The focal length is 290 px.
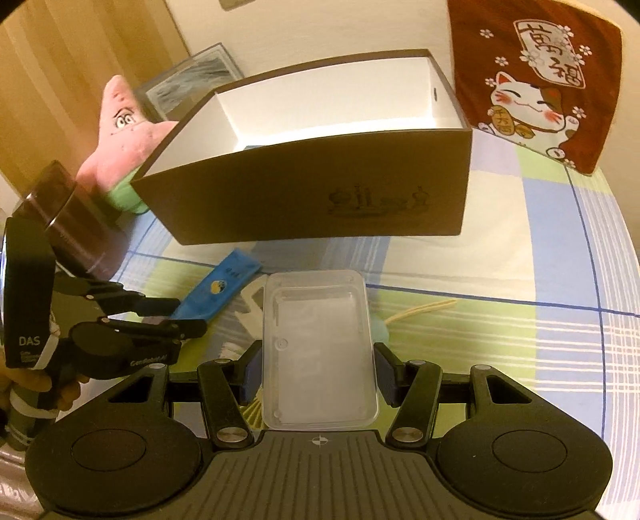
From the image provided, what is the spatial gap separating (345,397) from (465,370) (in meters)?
0.128

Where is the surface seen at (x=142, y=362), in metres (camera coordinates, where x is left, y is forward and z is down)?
(0.121, 0.173, 0.058)

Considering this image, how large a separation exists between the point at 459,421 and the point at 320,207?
0.213 m

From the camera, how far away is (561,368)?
0.573 ft

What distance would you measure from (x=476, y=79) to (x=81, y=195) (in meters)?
0.572

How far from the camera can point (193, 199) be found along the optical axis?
28.7 centimetres

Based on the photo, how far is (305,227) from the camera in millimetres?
300

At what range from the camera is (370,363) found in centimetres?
13.2

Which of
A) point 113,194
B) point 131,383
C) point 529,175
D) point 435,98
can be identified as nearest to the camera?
point 131,383

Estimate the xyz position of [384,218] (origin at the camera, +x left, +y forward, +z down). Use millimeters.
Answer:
(-60, 270, -54)

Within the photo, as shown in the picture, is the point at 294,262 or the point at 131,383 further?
the point at 294,262

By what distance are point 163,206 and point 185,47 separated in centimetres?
53.4

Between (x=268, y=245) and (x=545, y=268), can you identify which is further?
(x=268, y=245)

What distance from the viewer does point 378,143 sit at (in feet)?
0.662

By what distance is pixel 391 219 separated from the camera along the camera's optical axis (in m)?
0.270

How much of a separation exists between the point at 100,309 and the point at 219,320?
0.411ft

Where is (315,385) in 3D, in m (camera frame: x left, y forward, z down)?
(0.002, 0.130, 0.049)

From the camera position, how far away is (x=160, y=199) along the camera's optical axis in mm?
291

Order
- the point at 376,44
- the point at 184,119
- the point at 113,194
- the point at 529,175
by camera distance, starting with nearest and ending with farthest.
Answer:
the point at 529,175 < the point at 184,119 < the point at 113,194 < the point at 376,44

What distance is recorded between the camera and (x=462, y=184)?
0.711 ft

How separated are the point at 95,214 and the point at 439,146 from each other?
0.444 m

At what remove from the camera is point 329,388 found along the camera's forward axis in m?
0.129

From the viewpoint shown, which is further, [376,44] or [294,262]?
[376,44]
